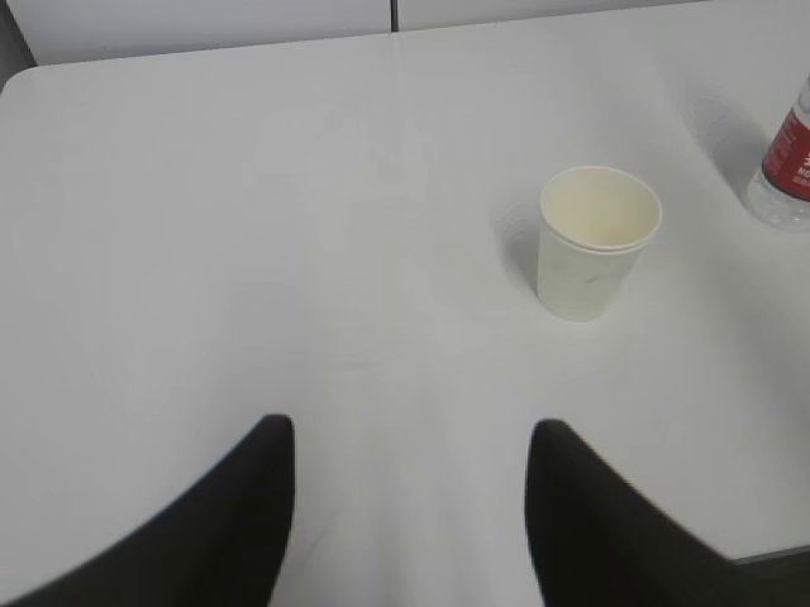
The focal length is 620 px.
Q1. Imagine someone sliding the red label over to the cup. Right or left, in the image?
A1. Left.

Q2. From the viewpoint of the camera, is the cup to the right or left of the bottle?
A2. Left.

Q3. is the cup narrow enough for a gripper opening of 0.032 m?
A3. No.

